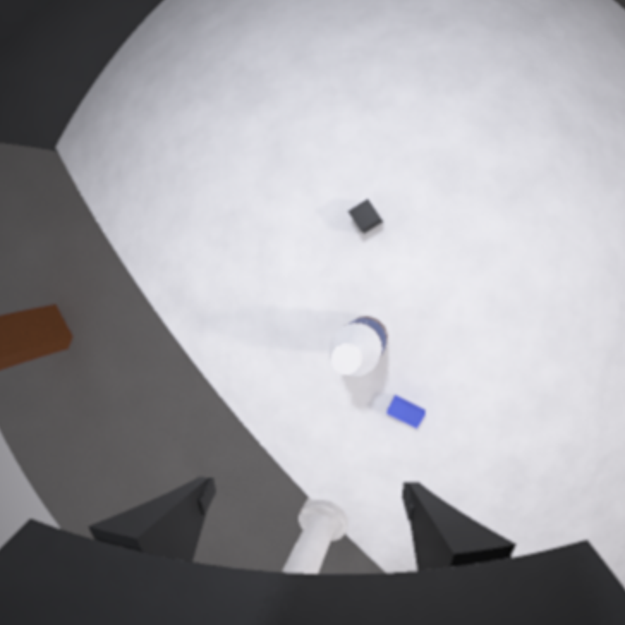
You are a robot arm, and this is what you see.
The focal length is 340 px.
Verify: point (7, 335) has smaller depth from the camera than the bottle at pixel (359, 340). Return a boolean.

False

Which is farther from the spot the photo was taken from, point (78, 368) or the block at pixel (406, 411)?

Point (78, 368).

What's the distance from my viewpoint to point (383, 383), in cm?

47.8 cm.

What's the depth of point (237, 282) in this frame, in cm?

53.5 cm.

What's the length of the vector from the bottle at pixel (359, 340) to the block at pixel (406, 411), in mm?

164 mm.

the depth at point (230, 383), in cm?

56.1 cm.

